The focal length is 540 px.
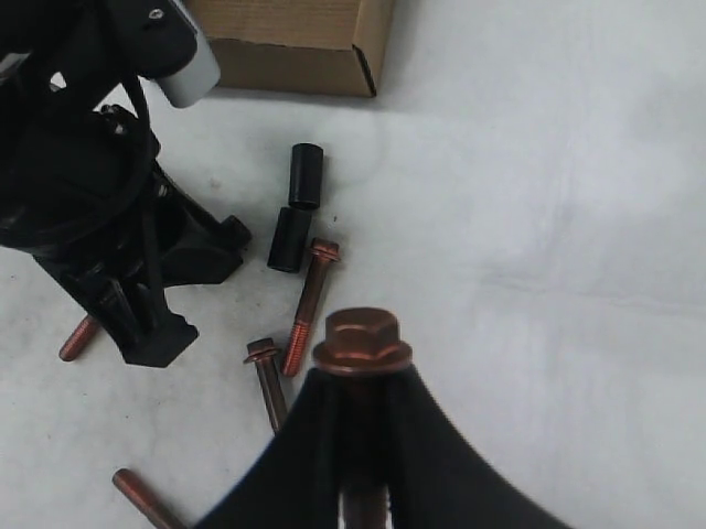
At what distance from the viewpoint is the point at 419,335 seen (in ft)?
0.924

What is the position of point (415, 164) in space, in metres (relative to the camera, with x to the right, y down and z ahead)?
(0.031, -0.042, 0.301)

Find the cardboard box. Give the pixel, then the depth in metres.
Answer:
(292, 39), 0.279 metres

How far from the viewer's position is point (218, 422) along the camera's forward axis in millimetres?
291

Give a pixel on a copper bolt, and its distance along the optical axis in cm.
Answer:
[362, 338], 10.0 cm

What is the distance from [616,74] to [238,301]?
238 mm

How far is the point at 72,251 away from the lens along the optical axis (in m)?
0.212

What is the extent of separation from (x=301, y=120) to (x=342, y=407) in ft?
0.802

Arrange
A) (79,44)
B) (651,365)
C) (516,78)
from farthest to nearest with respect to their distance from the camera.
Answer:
(516,78), (651,365), (79,44)

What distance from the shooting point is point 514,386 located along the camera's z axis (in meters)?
0.269

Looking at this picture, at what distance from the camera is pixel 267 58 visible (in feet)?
0.960

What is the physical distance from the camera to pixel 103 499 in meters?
0.293

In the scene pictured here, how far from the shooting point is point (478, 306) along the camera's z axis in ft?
0.917

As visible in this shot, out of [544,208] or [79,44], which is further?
[544,208]

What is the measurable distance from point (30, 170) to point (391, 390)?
0.464 feet

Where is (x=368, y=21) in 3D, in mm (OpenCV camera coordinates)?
(5, -112, 278)

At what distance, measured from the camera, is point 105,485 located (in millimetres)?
295

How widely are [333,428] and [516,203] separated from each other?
0.727ft

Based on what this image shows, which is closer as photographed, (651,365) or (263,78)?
(651,365)
